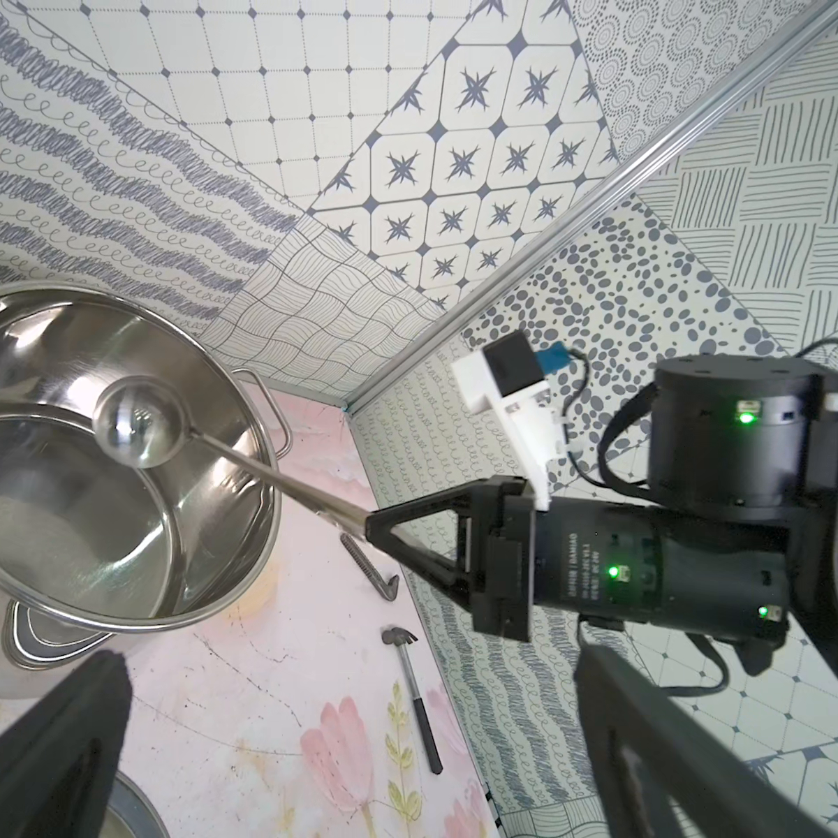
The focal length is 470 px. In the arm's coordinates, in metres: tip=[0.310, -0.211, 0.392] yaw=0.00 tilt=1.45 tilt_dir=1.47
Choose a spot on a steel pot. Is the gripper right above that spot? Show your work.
Steel pot: at (69, 551)
Going straight down, the gripper lands: left of the picture
Error right in the picture ≈ -0.019 m, ignoring height (the point only appears right of the landing spot because of the viewpoint)
Error up in the picture ≈ 0.229 m
Picture right, in the arm's axes = (cos(yaw), sin(yaw)) = (cos(0.00), sin(0.00)) = (1.000, 0.000)
Picture up, in the arm's axes = (-sin(yaw), cos(yaw)) = (0.000, 1.000)
Move = error right × picture right + error up × picture up = -0.019 × (1.000, 0.000) + 0.229 × (0.000, 1.000) = (-0.019, 0.229) m
New position = tip + move = (0.310, -0.211) + (-0.019, 0.229) = (0.291, 0.018) m
Length of the move = √((-0.019)² + 0.229²) = 0.230 m
Lined up (within 0.02 m)? 0.230 ≥ 0.02, so no
